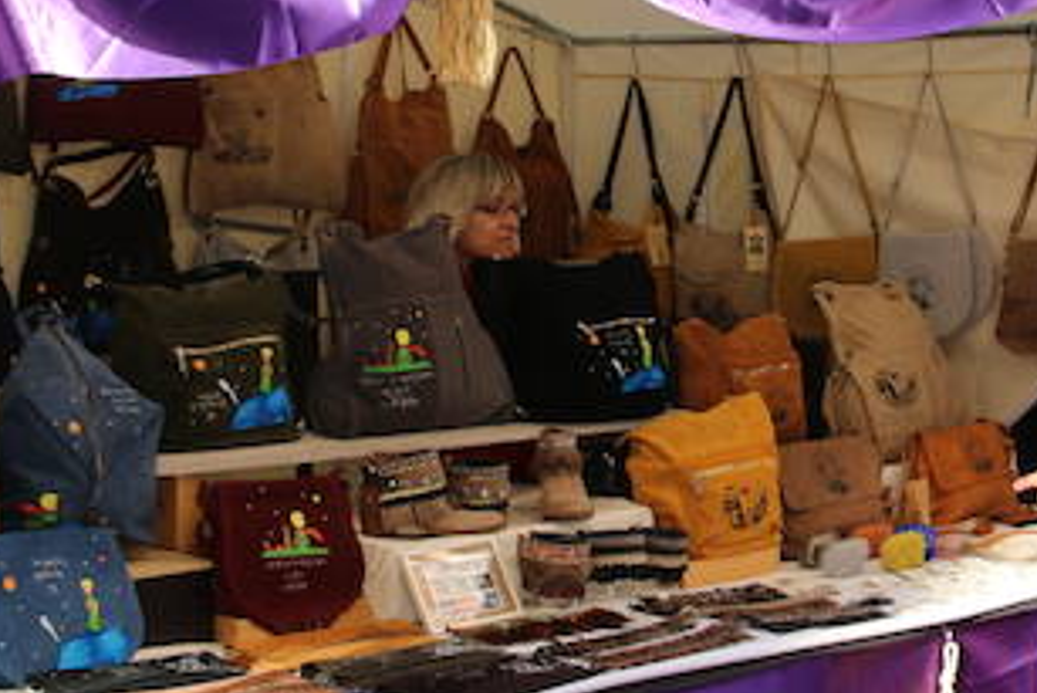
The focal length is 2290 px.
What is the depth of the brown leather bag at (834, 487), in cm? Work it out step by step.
Edges: (810, 438), (810, 553)
Actual size ~ 29.5 cm
Size in the image = 553 - 438 = 115 px
Depth = focal length * actual size / size in the image = 2290 * 29.5 / 115 = 587.4 cm
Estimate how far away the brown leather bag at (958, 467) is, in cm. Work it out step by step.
Edges: (912, 472), (1019, 472)
Actual size ~ 29.9 cm
Size in the image = 1019 - 912 = 107 px
Depth = focal length * actual size / size in the image = 2290 * 29.9 / 107 = 639.9 cm
